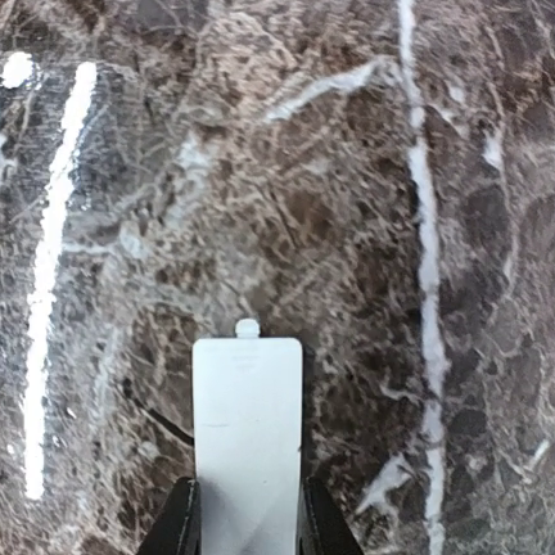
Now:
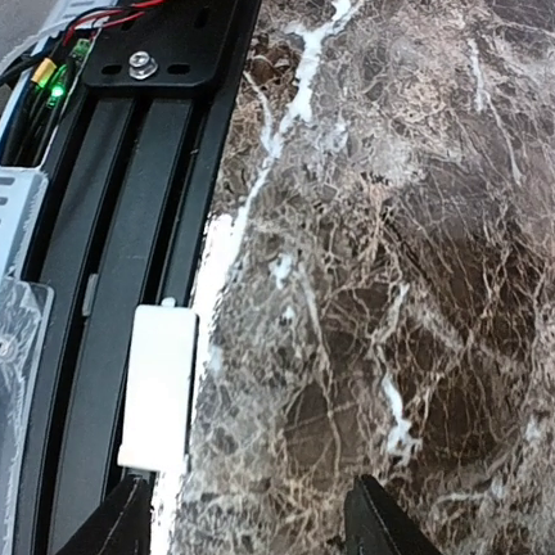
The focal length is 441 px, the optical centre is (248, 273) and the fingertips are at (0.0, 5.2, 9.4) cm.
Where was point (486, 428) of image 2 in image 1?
[111, 143]
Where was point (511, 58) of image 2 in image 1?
out of view
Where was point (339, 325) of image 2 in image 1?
out of view
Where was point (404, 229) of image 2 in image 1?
out of view
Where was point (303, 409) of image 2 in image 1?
out of view
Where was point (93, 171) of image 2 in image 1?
out of view
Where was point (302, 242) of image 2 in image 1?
out of view
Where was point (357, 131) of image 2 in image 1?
out of view
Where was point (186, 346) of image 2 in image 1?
out of view
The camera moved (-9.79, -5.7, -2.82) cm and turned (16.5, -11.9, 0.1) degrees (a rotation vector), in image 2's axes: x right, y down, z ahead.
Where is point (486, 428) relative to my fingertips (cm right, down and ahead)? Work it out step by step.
In image 1: (111, 143)
Lens distortion: too large to triangulate
Depth ≈ 13.8 cm
Right of the camera ≈ 8.7 cm
Down from the camera ≈ 5.6 cm
Offset = (right, down, depth) - fingertips = (8.7, 5.6, 13.8) - (0.0, 5.2, 9.4) = (8.7, 0.4, 4.4) cm
Between the fingers? no
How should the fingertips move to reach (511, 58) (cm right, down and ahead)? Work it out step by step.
In image 1: out of view, so can't triangulate
Depth ≈ 17.5 cm
Right of the camera ≈ 13.2 cm
Down from the camera ≈ -10.7 cm
Offset = (right, down, depth) - fingertips = (13.2, -10.7, 17.5) - (0.0, 5.2, 9.4) = (13.2, -15.9, 8.1) cm
Between the fingers? no
